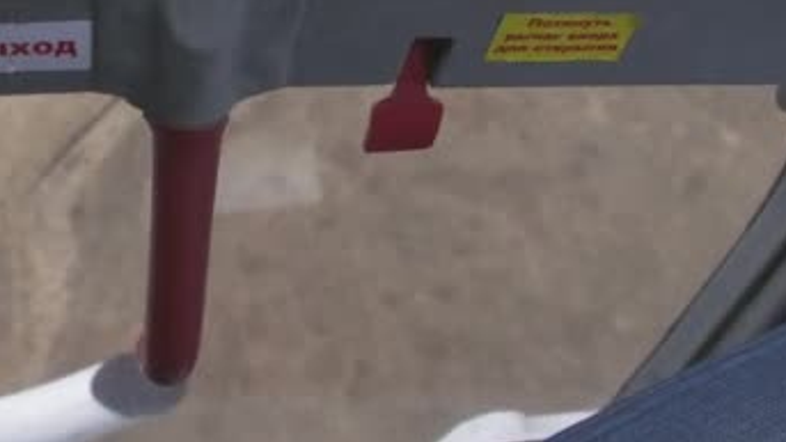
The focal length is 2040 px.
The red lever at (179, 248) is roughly twenty-five millimetres across.
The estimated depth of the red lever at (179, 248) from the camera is eight hundred seventy-seven millimetres.
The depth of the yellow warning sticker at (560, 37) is seven hundred fifty-nine millimetres.
